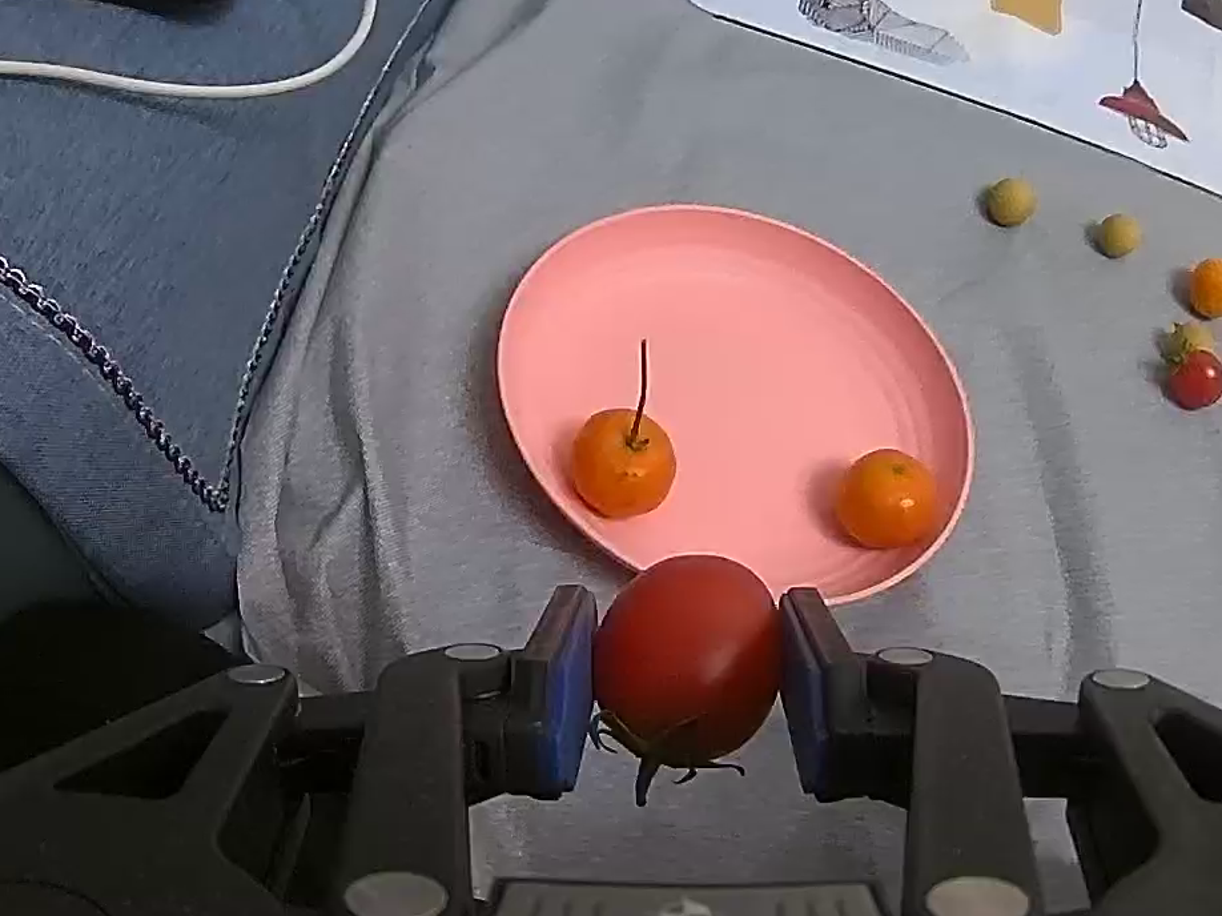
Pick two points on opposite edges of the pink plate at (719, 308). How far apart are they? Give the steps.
Real span ~ 20.2 cm
Opposite edges: (495, 358), (973, 436)
Span in the image = sqrt((973 - 495)**2 + (436 - 358)**2) = 484 px
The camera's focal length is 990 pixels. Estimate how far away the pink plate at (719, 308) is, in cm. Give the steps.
Depth = focal length * real span / span in the image = 990 * 20.2 / 484 = 41.3 cm
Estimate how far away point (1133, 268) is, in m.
0.565
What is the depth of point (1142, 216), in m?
0.605
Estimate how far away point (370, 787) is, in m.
0.074
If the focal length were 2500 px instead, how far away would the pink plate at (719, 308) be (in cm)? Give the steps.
Depth = focal length * real span / span in the image = 2500 * 20.2 / 484 = 104.3 cm
